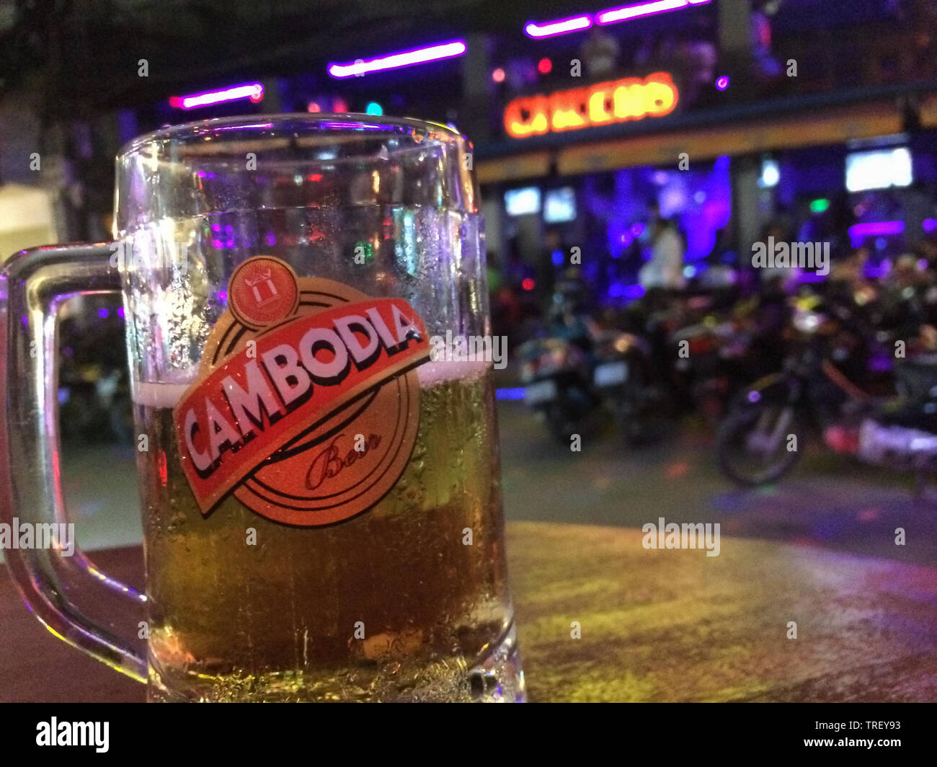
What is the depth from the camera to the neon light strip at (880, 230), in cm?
594.5
